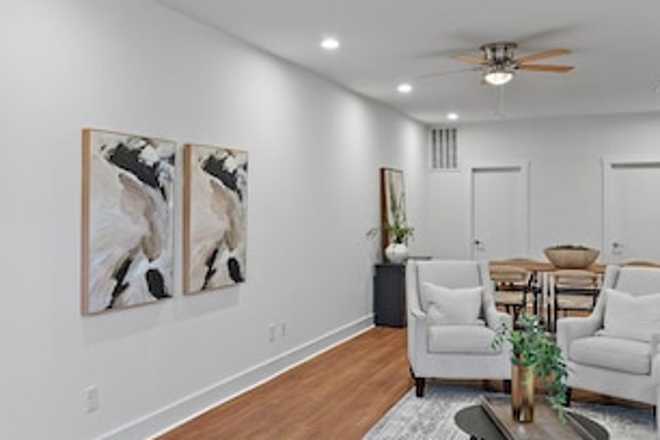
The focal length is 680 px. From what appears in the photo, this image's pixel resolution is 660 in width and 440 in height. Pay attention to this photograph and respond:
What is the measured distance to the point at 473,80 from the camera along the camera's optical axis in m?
6.65

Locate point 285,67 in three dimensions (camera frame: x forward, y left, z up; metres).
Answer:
(5.73, 0.39, 1.29)

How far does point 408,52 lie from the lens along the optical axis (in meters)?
5.48

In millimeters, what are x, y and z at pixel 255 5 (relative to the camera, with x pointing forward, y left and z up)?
(4153, 473, 1324)

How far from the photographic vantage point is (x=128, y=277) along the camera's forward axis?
374cm

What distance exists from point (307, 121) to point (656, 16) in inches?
111

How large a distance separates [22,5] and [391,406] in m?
3.48

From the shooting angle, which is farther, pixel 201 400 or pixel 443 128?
pixel 443 128

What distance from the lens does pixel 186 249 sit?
170 inches

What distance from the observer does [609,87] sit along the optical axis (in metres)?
7.13

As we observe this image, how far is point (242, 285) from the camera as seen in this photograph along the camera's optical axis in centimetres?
503

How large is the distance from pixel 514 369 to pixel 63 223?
235cm

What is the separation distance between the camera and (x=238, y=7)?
4.19 m

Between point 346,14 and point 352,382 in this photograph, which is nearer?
point 346,14

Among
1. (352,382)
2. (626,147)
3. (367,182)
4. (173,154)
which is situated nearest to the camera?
(173,154)

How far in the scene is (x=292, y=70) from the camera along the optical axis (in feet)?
19.2

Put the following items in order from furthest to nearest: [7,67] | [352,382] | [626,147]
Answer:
[626,147]
[352,382]
[7,67]

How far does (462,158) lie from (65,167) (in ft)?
24.3

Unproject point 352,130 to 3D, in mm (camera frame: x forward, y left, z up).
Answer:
(7230, -213, 950)

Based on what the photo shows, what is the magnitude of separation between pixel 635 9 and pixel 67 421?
411 cm

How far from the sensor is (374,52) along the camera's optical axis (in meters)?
5.47

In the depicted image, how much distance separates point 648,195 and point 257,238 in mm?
6116

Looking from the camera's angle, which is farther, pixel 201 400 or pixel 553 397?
pixel 201 400
